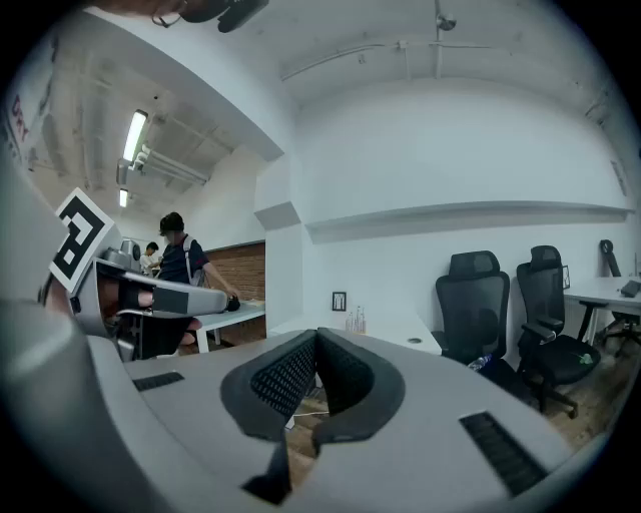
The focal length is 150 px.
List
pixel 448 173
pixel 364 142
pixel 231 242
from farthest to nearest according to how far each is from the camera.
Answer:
pixel 231 242, pixel 364 142, pixel 448 173

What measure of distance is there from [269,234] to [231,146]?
6.309 feet

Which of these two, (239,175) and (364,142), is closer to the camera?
(364,142)

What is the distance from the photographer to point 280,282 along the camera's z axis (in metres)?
1.24

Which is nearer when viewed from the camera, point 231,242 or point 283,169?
point 283,169

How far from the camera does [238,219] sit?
1.66 metres

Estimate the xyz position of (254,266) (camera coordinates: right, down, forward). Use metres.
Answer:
(-0.723, 0.122, 1.639)

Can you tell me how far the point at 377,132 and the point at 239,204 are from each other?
1660 mm

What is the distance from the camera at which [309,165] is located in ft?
4.19

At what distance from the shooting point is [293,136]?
53.59 inches

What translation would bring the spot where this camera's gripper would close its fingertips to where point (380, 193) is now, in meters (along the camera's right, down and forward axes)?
(0.444, -0.492, 0.893)

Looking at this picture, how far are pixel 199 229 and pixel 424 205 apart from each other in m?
2.91

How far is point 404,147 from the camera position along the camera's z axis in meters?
0.95

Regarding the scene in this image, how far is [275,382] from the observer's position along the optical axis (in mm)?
68

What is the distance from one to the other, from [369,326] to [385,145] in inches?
52.08

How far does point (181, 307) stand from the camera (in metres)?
0.11

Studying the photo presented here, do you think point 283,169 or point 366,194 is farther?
point 283,169

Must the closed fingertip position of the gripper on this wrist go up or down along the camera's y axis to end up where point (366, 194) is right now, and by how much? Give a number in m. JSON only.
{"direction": "up", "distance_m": 0.494}

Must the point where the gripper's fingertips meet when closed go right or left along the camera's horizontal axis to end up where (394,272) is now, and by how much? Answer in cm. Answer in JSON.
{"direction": "right", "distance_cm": 56.5}

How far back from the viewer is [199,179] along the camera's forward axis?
222.9 cm

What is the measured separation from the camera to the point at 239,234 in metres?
1.62

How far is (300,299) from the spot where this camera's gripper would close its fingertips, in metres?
1.08

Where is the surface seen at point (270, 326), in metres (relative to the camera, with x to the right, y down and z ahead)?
(-0.423, 0.626, 1.237)

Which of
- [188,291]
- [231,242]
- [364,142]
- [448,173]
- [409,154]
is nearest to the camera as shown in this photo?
[188,291]

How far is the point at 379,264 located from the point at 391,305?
1.056 ft

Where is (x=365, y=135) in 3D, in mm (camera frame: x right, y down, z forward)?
(400, -1035, 1087)

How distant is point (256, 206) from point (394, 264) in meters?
1.22
